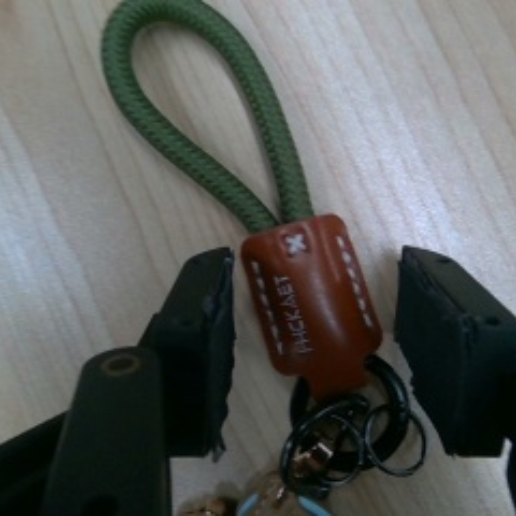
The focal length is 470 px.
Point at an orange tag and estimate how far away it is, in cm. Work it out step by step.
Location: (306, 284)
Endpoints: (286, 226), (341, 391)
Size in the image = √((341 − 286)² + (391 − 226)²) = 174 px
Physical size ≈ 3.8 cm
Distance from the camera = focal length × physical size / size in the image = 470 × 3.8 / 174 = 10.3 cm
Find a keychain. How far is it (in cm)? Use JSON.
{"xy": [297, 252], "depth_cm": 10.1}
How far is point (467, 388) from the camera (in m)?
0.07
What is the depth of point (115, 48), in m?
0.11
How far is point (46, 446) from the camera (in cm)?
6.4
